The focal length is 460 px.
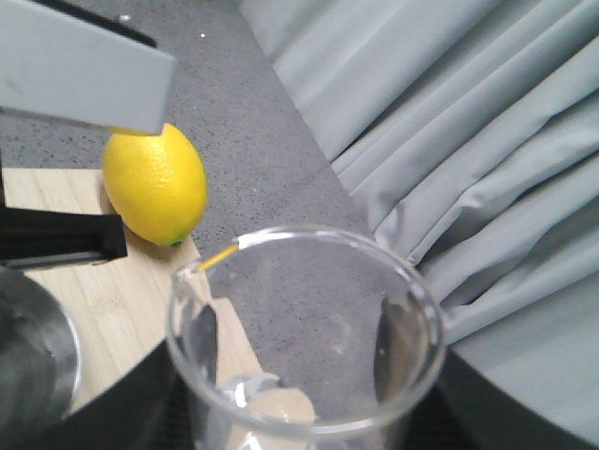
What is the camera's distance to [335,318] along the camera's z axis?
12.0 cm

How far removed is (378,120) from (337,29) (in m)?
0.15

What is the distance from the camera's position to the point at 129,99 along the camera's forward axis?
4.47 inches

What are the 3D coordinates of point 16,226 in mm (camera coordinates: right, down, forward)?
(-85, 0, 142)

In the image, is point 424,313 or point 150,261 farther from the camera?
point 150,261

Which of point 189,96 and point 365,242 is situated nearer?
point 365,242

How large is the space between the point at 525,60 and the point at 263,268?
1.642 ft

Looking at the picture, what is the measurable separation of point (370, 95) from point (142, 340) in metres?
0.46

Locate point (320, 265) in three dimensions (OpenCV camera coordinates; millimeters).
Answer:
(5, 10, 116)

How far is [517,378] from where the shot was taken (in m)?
0.56

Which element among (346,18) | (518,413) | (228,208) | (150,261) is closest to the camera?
(518,413)

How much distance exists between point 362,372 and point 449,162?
19.54 inches

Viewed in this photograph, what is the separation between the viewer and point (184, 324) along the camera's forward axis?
97 millimetres

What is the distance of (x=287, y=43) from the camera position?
2.367 ft

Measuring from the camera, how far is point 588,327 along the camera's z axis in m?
0.52

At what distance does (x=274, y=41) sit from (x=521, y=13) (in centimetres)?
35.5

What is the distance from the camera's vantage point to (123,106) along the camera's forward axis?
113 mm

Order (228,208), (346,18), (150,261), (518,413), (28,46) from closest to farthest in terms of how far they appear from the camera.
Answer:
(518,413)
(28,46)
(150,261)
(228,208)
(346,18)

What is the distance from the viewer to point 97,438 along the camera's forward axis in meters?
0.07

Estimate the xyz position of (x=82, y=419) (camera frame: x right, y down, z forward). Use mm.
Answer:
(-32, 29, 70)

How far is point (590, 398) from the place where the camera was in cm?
50.4

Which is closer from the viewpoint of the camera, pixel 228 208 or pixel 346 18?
pixel 228 208

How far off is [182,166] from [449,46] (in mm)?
428
